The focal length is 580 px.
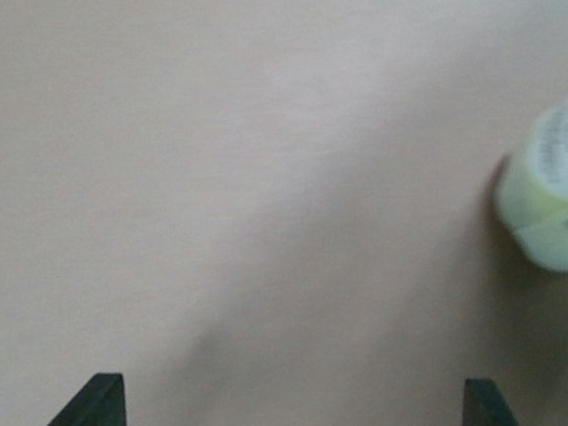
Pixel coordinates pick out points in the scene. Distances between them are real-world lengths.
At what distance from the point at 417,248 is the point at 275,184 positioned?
66mm

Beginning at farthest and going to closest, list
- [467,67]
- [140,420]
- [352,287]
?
1. [467,67]
2. [352,287]
3. [140,420]

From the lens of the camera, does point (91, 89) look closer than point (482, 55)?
Yes

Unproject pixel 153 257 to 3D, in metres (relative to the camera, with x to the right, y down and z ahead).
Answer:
(-0.049, 0.017, 0.221)

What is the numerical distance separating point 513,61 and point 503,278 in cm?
11.4

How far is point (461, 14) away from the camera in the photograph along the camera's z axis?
284 millimetres

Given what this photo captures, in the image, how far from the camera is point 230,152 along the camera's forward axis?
0.239m

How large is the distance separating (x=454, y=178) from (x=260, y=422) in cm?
13.2

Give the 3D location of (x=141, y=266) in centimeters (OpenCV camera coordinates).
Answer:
(-5.3, 2.0, 22.0)

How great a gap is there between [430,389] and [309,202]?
0.293 feet

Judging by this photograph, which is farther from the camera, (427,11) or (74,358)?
(427,11)

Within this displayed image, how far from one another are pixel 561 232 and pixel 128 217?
16.6 centimetres

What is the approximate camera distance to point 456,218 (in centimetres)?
25.0

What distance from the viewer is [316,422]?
8.45 inches

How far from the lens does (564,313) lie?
0.246m

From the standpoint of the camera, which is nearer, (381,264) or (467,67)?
(381,264)

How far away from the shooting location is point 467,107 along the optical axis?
268mm

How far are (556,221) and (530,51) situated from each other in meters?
0.116

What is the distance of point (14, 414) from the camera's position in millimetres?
199

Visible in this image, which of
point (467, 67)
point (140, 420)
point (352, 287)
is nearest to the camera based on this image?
point (140, 420)

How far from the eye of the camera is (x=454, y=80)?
0.889ft

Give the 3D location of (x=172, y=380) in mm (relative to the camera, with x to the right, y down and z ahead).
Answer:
(-39, 60, 210)

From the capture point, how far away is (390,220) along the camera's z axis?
0.244 metres
